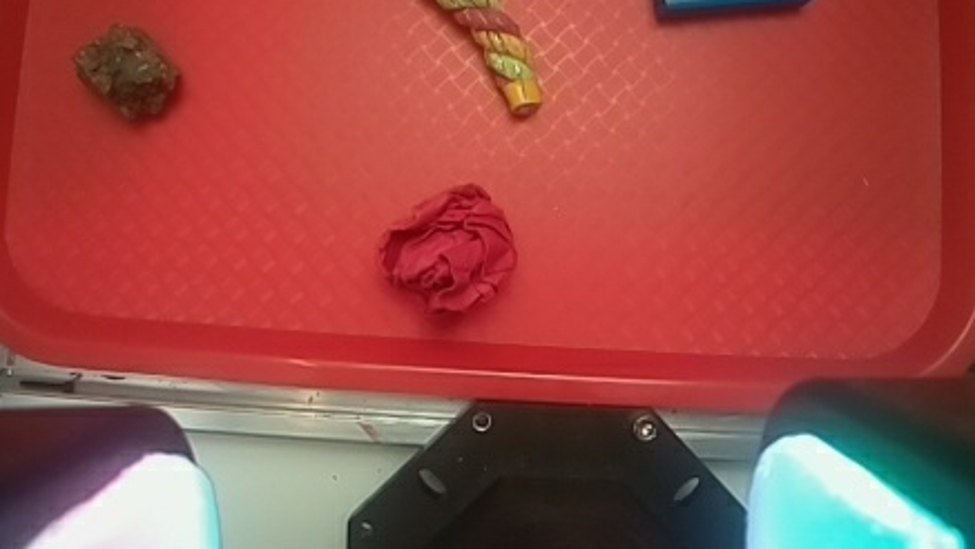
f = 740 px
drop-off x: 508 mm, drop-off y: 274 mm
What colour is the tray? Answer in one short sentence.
The tray is red.
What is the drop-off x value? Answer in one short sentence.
The drop-off x value is 508 mm.
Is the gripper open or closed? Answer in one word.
Open
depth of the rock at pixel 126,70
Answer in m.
0.277 meters
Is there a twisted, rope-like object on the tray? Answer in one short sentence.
Yes, there is a twisted object on the tray.
